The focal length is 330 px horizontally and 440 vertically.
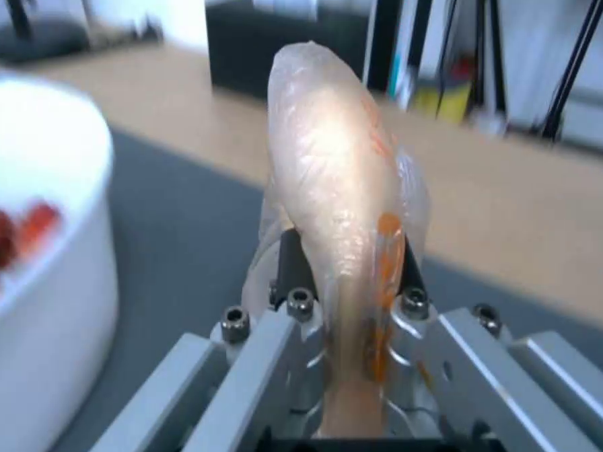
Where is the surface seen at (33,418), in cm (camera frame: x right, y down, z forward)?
(-12.7, 6.9, 15.8)

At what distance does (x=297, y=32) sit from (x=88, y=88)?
12.68 inches

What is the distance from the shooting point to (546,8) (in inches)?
78.17

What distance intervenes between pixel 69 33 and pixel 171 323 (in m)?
0.555

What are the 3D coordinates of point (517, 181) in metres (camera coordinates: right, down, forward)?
(0.251, -0.039, 0.372)

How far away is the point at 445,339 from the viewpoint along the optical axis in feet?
0.248

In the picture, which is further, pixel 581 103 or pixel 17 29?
pixel 581 103

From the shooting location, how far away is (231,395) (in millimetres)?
63

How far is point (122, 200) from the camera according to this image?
316 millimetres

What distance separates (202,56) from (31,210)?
1.398ft

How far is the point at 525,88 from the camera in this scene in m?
2.200

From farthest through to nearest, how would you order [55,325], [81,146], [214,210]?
[214,210], [81,146], [55,325]

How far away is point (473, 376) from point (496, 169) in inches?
15.22

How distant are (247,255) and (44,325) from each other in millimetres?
146

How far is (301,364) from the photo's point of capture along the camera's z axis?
87mm

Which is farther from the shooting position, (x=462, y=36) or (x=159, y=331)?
(x=462, y=36)

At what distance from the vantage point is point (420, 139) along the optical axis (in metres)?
0.430

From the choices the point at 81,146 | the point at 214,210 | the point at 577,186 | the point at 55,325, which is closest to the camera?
the point at 55,325

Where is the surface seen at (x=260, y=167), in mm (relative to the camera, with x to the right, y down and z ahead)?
(-45, -50, 367)

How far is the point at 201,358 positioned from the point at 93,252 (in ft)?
0.448

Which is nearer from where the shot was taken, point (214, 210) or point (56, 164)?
point (56, 164)

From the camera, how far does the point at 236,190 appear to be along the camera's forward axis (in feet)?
1.102

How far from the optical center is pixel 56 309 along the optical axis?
0.495ft
